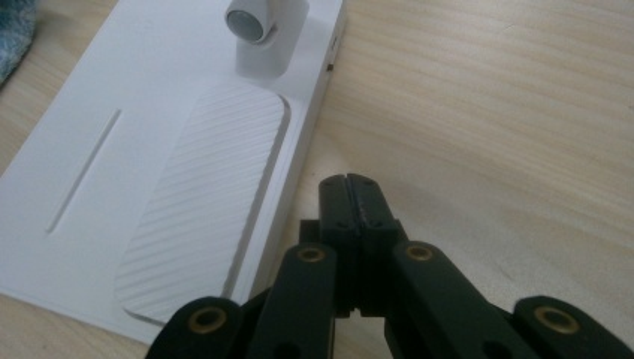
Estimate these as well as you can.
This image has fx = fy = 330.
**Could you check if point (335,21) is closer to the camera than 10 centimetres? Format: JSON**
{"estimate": false}

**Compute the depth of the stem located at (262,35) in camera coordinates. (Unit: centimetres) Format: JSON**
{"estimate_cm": 11.6}

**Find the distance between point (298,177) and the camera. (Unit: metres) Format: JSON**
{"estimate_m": 0.131}

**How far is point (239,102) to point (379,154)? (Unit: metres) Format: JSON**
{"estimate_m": 0.060}

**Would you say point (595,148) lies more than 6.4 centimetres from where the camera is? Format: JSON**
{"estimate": true}

